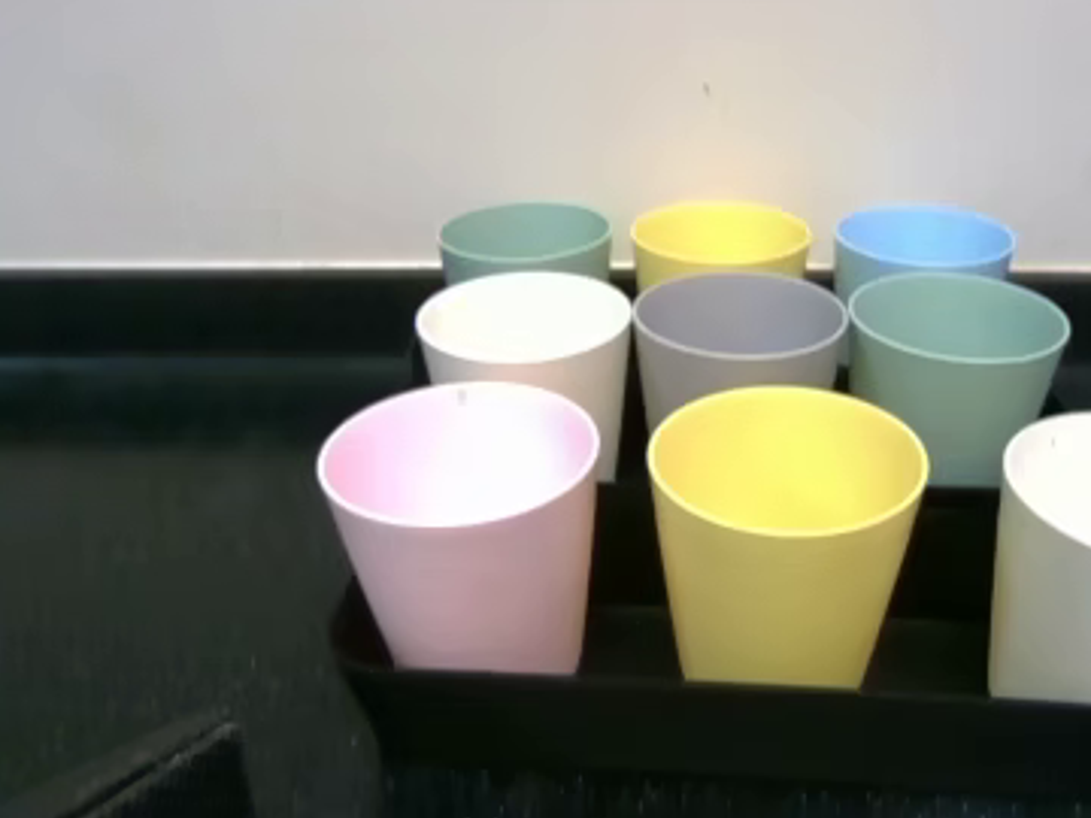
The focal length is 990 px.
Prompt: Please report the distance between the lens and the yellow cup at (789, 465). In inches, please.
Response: 12.2 inches

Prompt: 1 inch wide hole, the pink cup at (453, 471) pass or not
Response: No

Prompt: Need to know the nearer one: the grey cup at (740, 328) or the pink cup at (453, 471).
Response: The pink cup

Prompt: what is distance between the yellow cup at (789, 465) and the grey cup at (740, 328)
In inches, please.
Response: 3.9 inches

